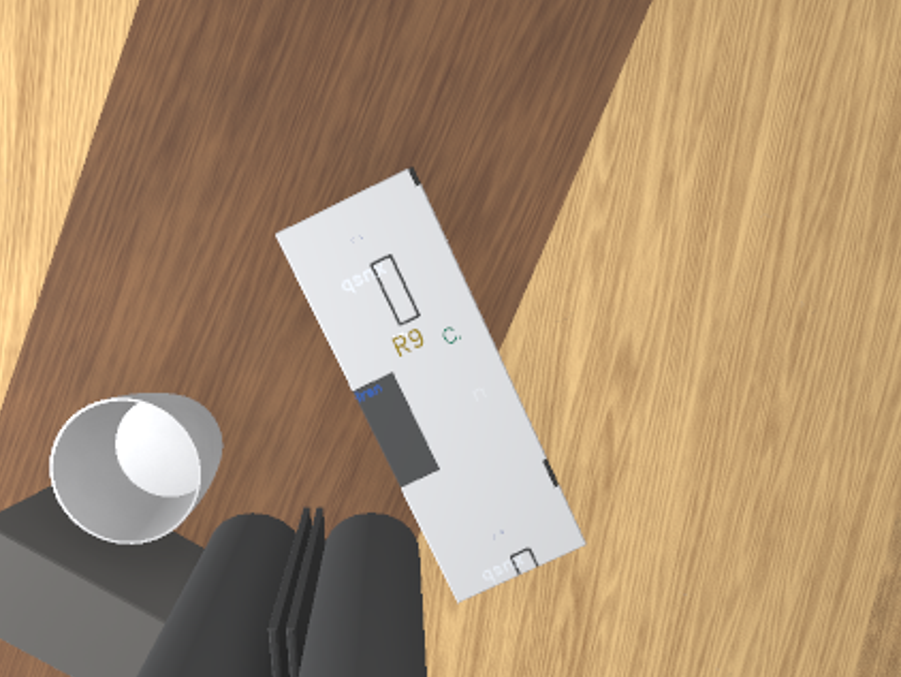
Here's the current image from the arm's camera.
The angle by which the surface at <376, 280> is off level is 0 degrees.
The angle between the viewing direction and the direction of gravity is 6 degrees.
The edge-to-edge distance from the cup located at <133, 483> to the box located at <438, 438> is 7.1 cm.
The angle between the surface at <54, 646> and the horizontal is 0 degrees.
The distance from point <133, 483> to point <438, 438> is 16.4 cm.
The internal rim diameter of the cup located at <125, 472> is 6.5 cm.
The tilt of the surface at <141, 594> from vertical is 1 degree.
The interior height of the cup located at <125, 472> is 4.5 cm.
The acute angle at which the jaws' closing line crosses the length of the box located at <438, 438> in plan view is 64 degrees.
